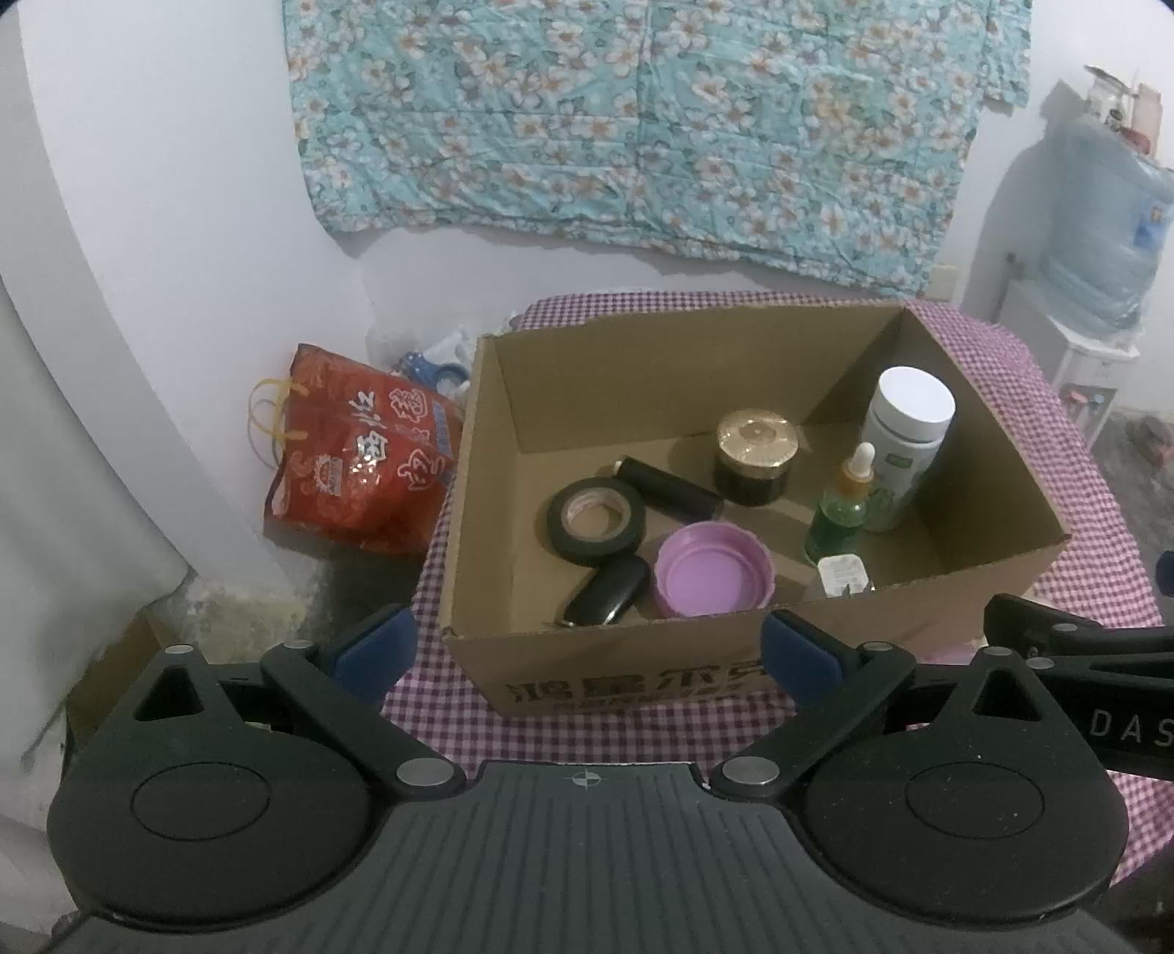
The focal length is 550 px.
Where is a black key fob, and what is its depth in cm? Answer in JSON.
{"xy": [617, 584], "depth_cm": 32.1}
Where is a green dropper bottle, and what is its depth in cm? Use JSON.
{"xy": [841, 511], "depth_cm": 28.1}
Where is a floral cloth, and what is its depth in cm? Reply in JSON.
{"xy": [805, 137], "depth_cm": 74.3}
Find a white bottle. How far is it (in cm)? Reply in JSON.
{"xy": [910, 412], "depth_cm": 25.8}
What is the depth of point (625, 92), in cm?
71.8
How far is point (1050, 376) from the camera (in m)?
0.784
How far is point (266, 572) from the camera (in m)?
0.778
